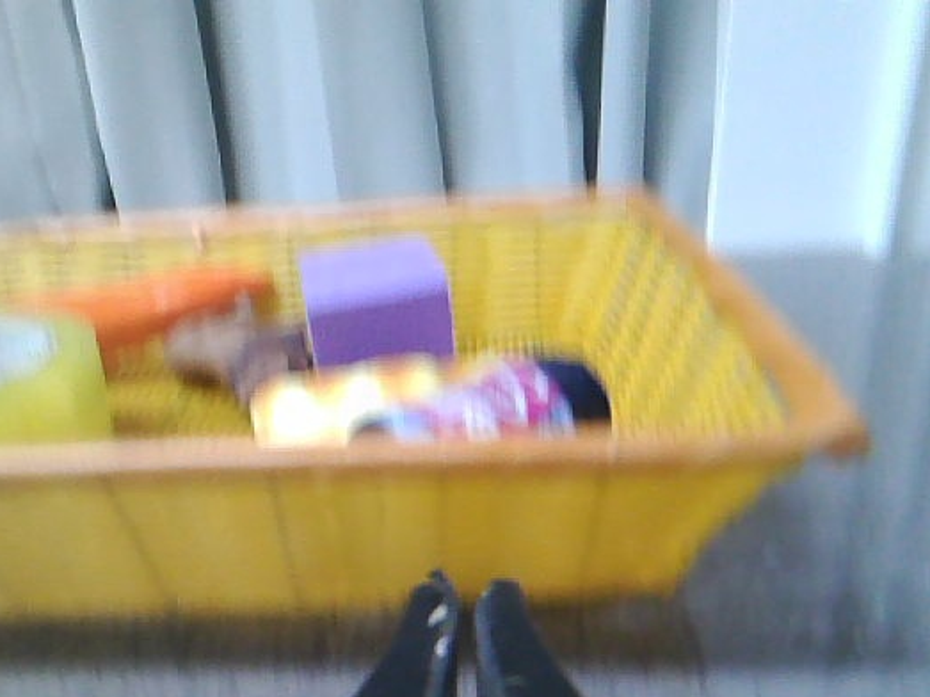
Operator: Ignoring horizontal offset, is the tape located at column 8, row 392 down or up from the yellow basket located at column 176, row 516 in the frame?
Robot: Up.
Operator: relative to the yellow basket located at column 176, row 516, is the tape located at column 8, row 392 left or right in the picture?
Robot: Left.
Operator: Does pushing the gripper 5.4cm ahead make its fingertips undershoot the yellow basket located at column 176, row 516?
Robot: Yes.
